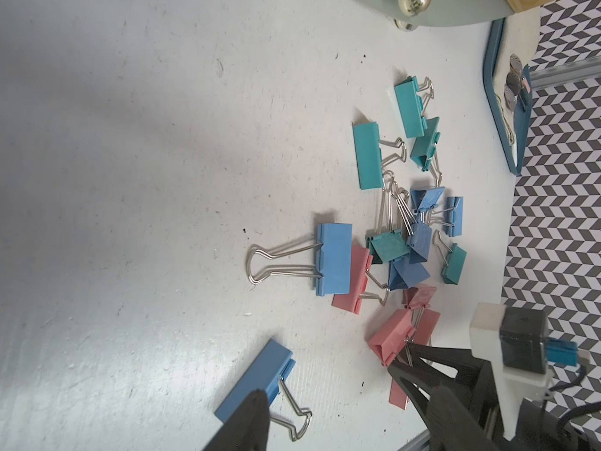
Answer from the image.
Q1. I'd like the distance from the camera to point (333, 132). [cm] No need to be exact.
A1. Around 23 centimeters.

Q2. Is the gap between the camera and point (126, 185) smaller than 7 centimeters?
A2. No.

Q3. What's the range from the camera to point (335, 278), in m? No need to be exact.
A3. Around 0.22 meters.

